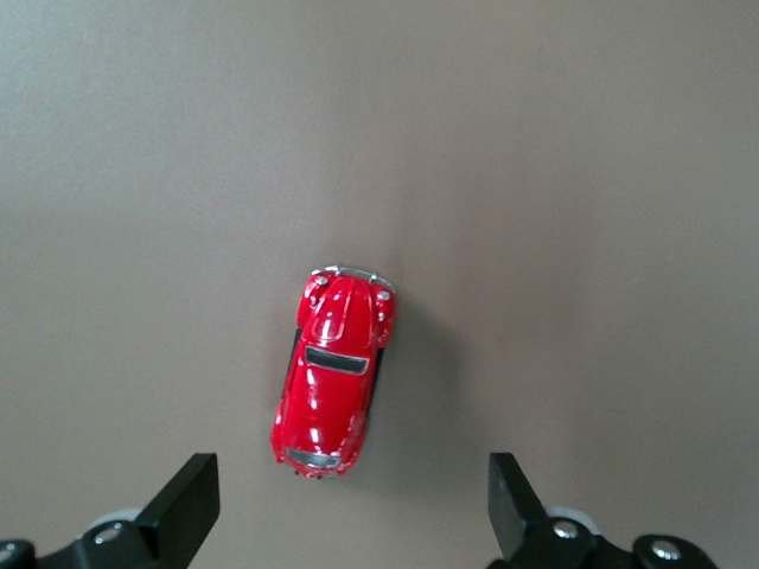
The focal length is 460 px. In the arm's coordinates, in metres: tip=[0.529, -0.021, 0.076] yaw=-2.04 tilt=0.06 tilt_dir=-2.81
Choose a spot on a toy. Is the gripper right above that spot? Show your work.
Toy: at (335, 371)
Spot straight below the gripper: (356, 403)
Gap right in the image ≈ -0.009 m
Gap up in the image ≈ 0.016 m
Image right, in the arm's axes = (cos(yaw), sin(yaw)) = (cos(-2.04), sin(-2.04)) = (-0.452, -0.892)
Image up, in the arm's axes = (-sin(yaw), cos(yaw)) = (0.892, -0.452)
Move = gap right × image right + gap up × image up = -0.009 × (-0.452, -0.892) + 0.016 × (0.892, -0.452) = (0.018, 0.001) m
Goal = tip + move = (0.529, -0.021) + (0.018, 0.001) = (0.547, -0.020) m
Distance to move = √(0.018² + 0.001²) = 0.018 m
Lined up (within 0.02 m)? 0.018 < 0.02, so yes
